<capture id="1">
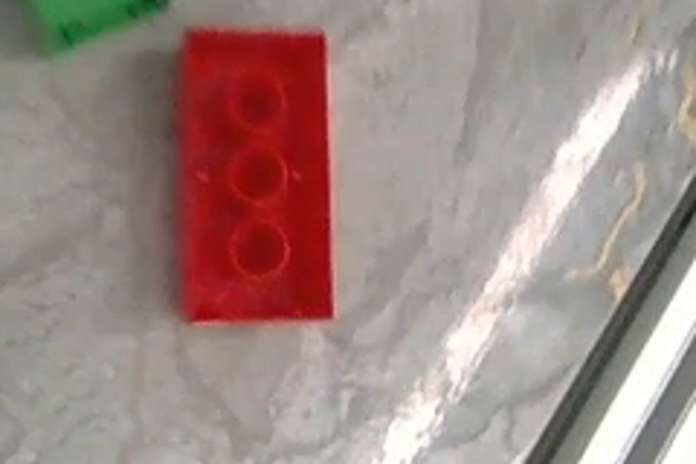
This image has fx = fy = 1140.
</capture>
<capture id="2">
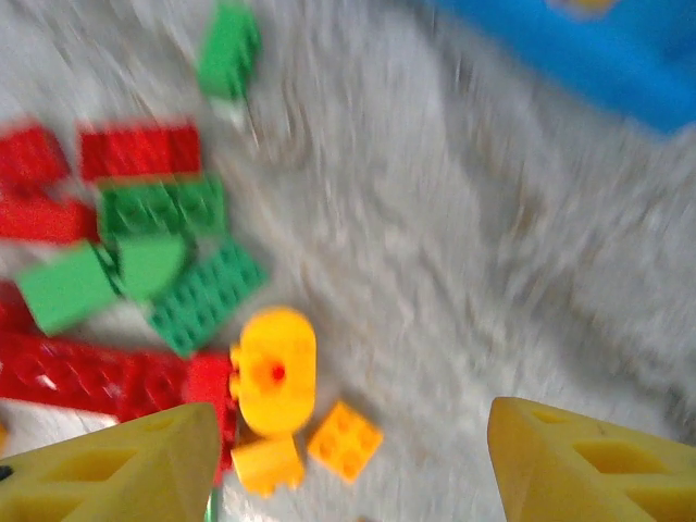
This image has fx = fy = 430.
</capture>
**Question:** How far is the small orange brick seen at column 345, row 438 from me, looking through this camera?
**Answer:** 231 millimetres

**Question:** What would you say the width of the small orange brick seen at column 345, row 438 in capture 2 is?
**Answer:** 33 millimetres

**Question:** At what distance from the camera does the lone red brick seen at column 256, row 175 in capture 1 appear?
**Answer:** 251 millimetres

